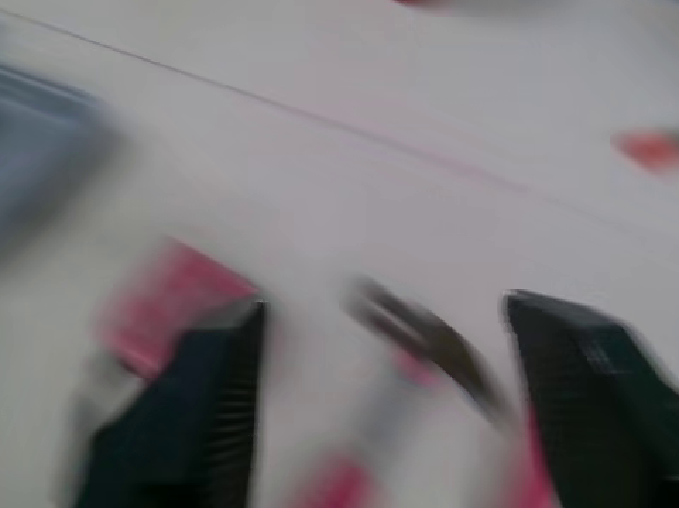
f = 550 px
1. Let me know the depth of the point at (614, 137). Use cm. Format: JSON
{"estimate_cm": 36.9}
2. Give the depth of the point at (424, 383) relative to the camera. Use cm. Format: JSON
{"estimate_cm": 22.4}
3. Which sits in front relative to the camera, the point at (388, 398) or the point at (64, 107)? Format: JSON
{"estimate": "point at (388, 398)"}
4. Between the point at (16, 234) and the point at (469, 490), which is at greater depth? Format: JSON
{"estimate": "point at (16, 234)"}
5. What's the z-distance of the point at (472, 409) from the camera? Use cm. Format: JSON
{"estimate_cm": 22.1}
